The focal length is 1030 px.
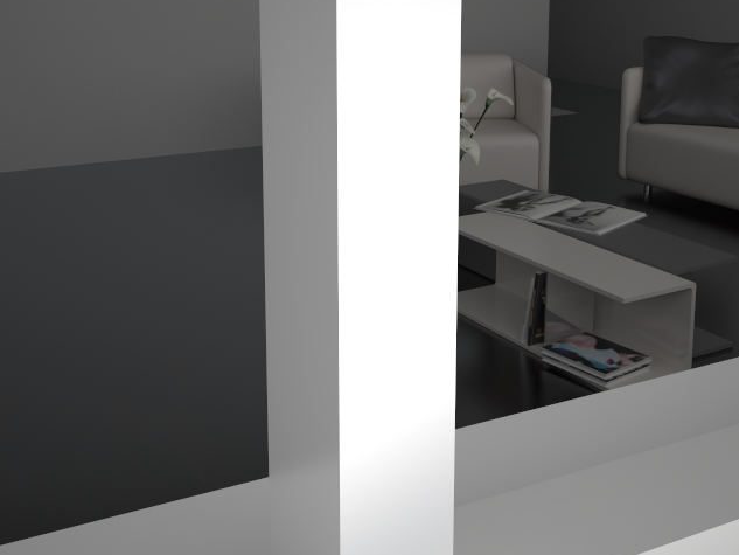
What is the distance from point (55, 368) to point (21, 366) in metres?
0.12

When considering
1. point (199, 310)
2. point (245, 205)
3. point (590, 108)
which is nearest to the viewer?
point (199, 310)

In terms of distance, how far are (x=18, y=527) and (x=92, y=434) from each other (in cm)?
46

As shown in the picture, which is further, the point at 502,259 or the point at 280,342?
the point at 502,259

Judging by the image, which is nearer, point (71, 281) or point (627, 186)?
point (71, 281)

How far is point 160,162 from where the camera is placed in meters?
6.22

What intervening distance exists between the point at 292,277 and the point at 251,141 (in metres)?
6.13

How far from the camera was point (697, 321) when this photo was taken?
377 cm

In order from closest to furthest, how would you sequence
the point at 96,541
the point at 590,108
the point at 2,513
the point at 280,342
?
the point at 280,342
the point at 96,541
the point at 2,513
the point at 590,108

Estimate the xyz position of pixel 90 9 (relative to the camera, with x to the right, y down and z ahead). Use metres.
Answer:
(-1.67, -1.58, 5.93)

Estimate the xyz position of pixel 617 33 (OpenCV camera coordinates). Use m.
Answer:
(2.19, -2.14, 8.92)

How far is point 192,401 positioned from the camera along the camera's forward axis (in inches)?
124

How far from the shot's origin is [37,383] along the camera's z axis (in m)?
3.24

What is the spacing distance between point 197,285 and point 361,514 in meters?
3.53

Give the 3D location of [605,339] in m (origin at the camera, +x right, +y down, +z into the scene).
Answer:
(0.77, 0.20, 3.48)

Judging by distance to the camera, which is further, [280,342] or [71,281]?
[71,281]

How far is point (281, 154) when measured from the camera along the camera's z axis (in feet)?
2.08

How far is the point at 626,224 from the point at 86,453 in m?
2.06

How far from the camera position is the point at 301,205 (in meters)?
0.62

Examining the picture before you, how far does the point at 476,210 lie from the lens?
418cm

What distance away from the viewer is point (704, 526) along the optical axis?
0.81m

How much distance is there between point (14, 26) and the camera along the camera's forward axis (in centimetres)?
576

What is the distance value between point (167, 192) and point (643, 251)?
289 centimetres
